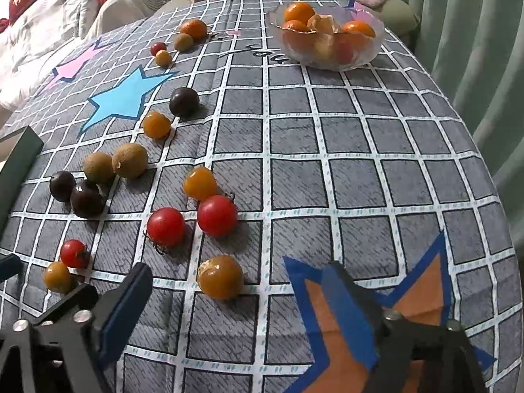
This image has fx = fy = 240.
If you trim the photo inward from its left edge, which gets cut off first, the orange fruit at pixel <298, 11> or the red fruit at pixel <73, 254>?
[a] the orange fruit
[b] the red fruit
b
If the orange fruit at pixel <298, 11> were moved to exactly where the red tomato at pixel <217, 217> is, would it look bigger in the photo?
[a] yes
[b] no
a
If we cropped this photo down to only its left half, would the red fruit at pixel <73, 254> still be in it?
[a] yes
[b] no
a
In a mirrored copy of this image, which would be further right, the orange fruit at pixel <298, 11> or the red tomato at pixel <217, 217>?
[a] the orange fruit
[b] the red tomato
b
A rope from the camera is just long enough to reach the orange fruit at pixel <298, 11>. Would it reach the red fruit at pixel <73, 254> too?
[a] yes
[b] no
a
